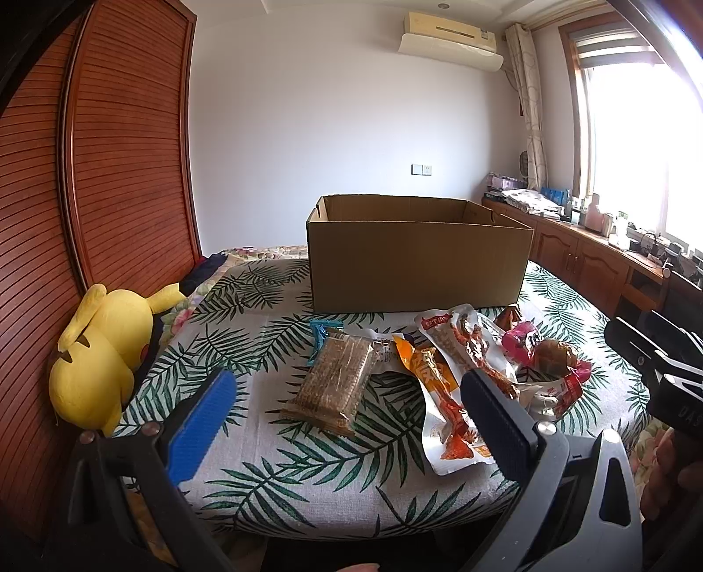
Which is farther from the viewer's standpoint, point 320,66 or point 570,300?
point 320,66

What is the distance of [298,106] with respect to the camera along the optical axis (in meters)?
1.68

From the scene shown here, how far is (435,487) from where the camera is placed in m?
0.14

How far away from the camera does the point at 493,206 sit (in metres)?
1.92

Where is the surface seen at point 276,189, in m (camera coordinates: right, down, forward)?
(-0.576, -0.806, 1.974)

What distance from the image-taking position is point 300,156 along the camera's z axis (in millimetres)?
1871

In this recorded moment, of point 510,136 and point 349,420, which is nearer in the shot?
point 349,420

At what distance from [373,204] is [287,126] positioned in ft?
5.70

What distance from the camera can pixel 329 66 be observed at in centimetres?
153.8

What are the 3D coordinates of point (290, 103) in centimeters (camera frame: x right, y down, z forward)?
(-45.4, -144.1, 166.2)

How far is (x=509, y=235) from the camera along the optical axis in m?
0.30

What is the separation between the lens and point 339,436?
0.19 m

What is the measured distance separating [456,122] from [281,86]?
1.43 meters

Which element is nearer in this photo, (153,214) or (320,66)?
(153,214)

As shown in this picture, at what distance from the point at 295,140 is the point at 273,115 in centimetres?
28.1

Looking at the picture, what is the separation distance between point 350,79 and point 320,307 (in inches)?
81.65

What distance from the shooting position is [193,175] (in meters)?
1.83

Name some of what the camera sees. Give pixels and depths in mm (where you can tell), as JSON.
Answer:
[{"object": "yellow plush toy", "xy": [101, 352]}, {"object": "open cardboard box", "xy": [418, 260], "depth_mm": 315}, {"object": "wooden wardrobe", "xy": [110, 176]}, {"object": "brown bun", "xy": [549, 357], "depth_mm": 220}, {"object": "leaf-print bed cover", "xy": [308, 484], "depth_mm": 148}]
